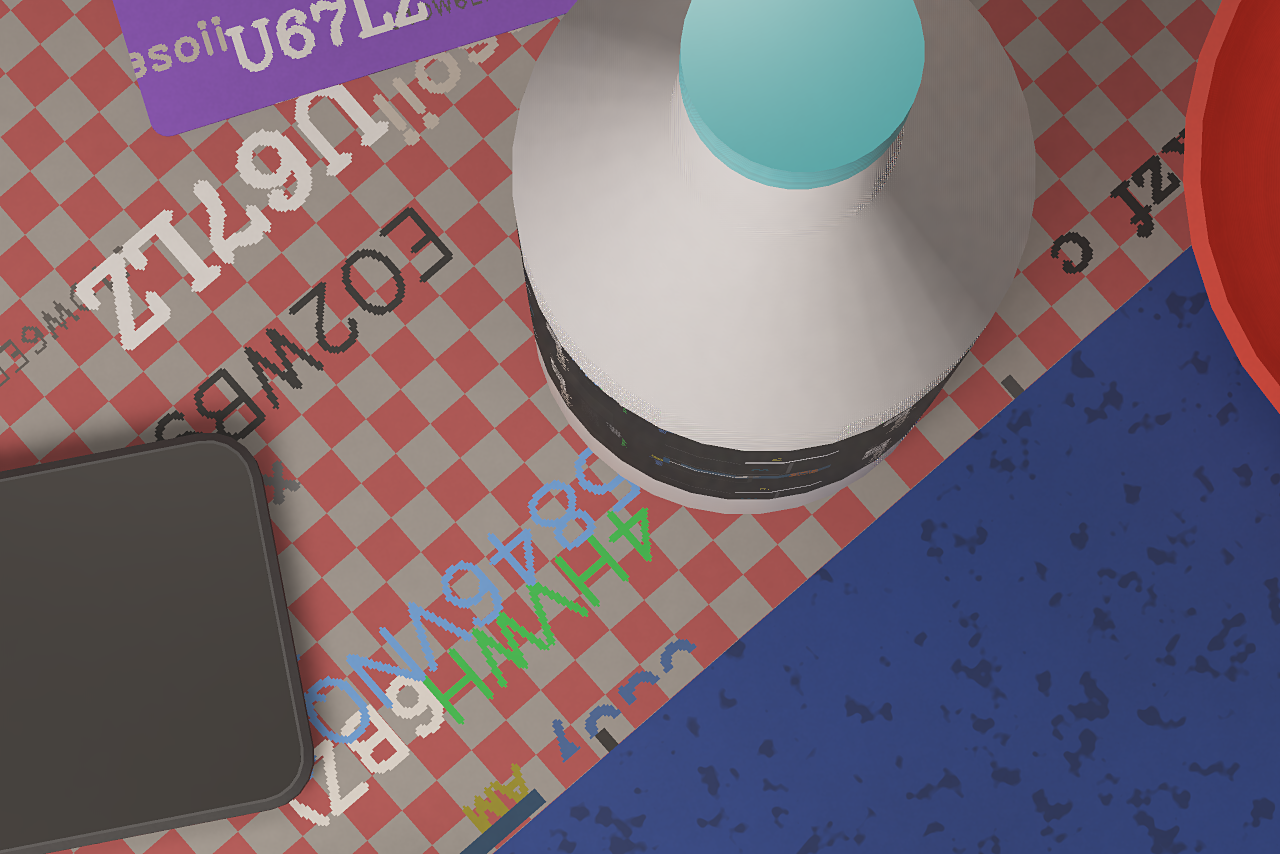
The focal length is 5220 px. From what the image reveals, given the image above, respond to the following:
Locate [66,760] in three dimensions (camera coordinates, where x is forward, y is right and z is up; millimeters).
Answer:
(925, -102, -59)

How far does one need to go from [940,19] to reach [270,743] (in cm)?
24.4

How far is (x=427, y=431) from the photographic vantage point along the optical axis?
3.078 ft

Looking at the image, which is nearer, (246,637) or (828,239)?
(828,239)

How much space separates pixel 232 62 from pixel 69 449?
7.6 cm

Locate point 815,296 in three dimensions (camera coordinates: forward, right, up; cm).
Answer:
(71.7, 2.4, 1.8)

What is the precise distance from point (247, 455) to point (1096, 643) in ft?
0.511

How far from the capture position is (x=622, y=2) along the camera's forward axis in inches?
29.16

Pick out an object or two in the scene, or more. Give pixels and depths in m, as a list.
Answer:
- bottle (765, 231): 0.697 m

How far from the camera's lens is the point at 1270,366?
2.976ft

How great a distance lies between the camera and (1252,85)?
0.924 m

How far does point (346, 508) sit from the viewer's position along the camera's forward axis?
937 mm

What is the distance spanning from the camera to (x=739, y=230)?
2.304ft

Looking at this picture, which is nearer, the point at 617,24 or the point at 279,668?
the point at 617,24

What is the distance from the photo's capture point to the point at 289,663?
3.041 feet

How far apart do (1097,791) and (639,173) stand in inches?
10.05

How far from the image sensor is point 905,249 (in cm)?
71.9
